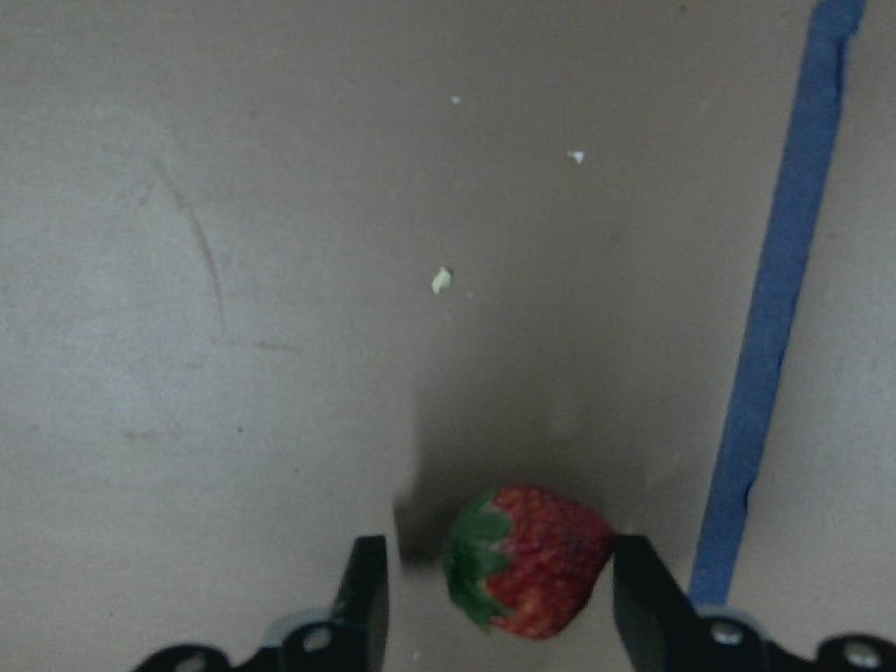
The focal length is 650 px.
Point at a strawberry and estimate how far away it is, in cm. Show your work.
Pixel: (527, 556)
Opposite edges: (486, 630), (555, 494)
Apparent size = √((555 − 486)² + (630 − 494)²) = 153 px
Physical size ≈ 3.1 cm
Depth = focal length × physical size / apparent size = 650 × 3.1 / 153 = 13.2 cm
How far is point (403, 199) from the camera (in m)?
0.140
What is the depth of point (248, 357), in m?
0.150
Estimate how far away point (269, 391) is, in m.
0.152
